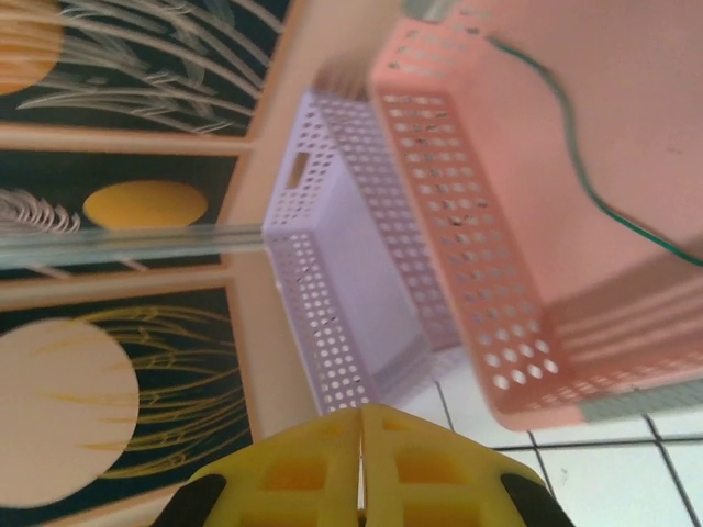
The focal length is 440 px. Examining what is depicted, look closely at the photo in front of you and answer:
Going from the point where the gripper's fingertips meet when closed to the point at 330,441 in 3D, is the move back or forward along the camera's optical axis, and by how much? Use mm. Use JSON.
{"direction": "back", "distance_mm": 19}

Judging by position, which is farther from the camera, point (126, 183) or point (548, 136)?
point (126, 183)

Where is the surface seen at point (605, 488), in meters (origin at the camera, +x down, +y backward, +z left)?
(0.153, -0.299, -0.177)

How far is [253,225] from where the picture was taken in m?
0.837

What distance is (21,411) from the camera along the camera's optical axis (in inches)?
23.97

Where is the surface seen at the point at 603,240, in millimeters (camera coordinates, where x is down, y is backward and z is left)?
(-18, -281, -165)

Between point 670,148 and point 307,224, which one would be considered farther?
point 307,224

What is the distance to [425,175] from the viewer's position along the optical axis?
1.106ft

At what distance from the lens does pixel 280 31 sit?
1.444ft

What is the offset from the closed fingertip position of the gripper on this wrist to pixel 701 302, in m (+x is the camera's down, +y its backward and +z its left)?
(-0.015, -0.144, -0.192)

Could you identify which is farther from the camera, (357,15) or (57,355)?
(57,355)

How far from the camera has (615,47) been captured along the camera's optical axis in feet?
0.863

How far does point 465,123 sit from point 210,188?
0.440 meters

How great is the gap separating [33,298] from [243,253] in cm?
34.2

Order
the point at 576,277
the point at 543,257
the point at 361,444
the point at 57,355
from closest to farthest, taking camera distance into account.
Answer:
the point at 361,444 < the point at 576,277 < the point at 543,257 < the point at 57,355

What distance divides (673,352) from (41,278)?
80.4 cm

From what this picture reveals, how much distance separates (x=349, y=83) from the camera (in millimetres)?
537

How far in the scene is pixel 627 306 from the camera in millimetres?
272

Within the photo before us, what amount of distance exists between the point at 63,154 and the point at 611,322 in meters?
0.603

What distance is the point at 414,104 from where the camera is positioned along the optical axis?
1.205ft

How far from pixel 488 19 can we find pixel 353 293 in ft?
1.174

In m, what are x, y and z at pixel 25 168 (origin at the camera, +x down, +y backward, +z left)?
(-0.123, -0.531, 0.403)

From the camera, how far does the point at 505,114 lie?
0.340 m

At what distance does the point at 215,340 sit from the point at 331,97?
479 mm

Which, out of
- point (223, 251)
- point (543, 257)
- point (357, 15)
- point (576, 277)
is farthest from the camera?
point (223, 251)

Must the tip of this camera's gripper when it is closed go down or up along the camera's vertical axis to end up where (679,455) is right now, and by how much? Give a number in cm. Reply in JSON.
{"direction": "down", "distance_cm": 7.7}

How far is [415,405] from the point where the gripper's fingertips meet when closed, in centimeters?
41.8
